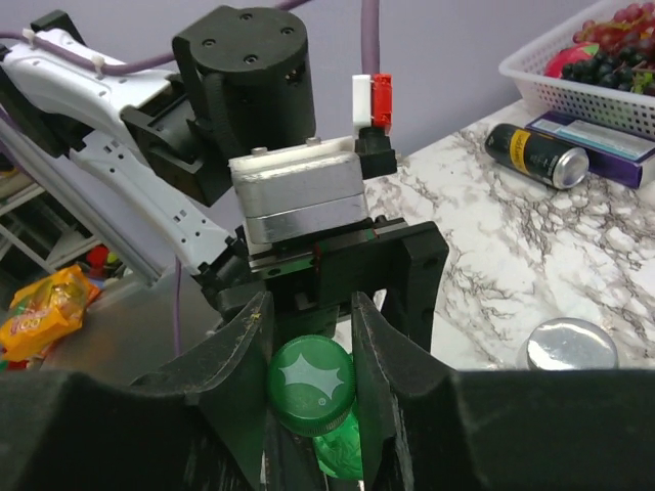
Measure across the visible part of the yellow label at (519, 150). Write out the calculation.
True span ≈ 5.7 cm
Edges: (518, 169), (521, 130)
Span in pixels = √((521 - 518)² + (169 - 130)²) = 39 px
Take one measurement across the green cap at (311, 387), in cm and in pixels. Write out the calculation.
True span ≈ 2.8 cm
Edges: (311, 336), (311, 436)
Span in pixels = 436 - 336 = 100 px
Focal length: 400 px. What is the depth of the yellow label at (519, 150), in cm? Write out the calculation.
Distance from the camera = focal length × true span / span in pixels = 400 × 5.7 / 39 = 58.5 cm
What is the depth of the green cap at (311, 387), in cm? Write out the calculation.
Distance from the camera = focal length × true span / span in pixels = 400 × 2.8 / 100 = 11.2 cm
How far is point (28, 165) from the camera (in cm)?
64.3
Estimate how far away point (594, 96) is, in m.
0.508
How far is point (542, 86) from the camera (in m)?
0.578
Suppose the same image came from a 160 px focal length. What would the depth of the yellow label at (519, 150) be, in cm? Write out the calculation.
Distance from the camera = focal length × true span / span in pixels = 160 × 5.7 / 39 = 23.4 cm
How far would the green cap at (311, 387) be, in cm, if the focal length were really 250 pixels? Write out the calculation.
Distance from the camera = focal length × true span / span in pixels = 250 × 2.8 / 100 = 7.0 cm
